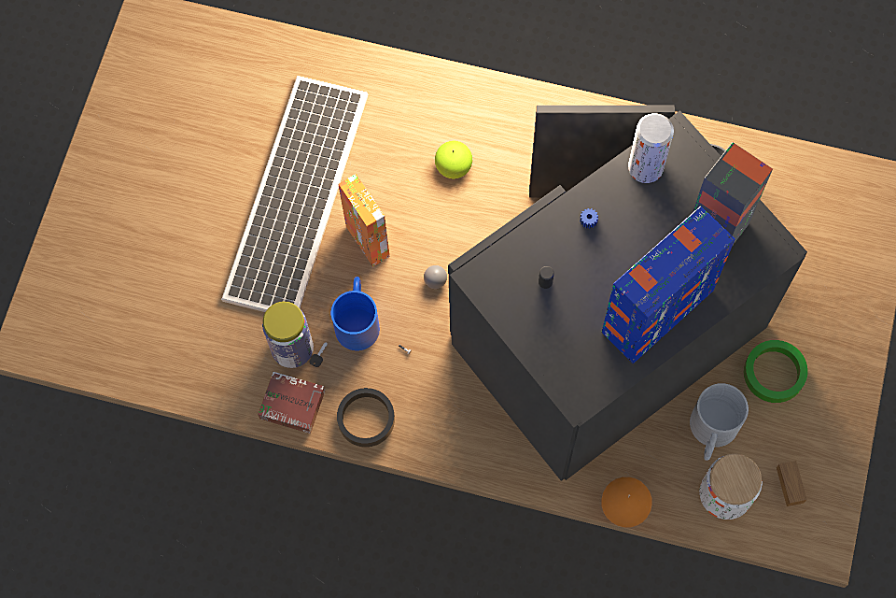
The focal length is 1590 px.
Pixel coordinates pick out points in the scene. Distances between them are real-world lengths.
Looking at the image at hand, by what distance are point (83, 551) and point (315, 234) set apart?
1.035m

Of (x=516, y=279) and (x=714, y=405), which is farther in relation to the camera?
(x=714, y=405)

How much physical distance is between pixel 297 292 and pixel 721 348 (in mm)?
707

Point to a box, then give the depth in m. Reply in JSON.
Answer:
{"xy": [364, 220], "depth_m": 2.531}

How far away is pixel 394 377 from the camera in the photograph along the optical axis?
2629 millimetres

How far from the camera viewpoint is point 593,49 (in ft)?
12.155

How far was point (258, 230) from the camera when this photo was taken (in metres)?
2.702

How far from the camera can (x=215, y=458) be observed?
11.095 ft

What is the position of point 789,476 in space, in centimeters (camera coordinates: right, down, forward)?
(54.4, 28.2, 253.8)

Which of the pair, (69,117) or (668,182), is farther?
(69,117)

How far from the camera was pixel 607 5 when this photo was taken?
3744 millimetres

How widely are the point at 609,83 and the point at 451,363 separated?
4.121 ft

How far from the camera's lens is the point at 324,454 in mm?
2601

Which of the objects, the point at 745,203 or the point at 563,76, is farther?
the point at 563,76

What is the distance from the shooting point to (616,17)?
3.733m

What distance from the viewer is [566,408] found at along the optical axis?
2.269m

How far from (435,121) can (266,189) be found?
0.320 meters

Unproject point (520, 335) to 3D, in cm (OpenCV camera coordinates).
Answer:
(10.5, 5.3, 230.8)
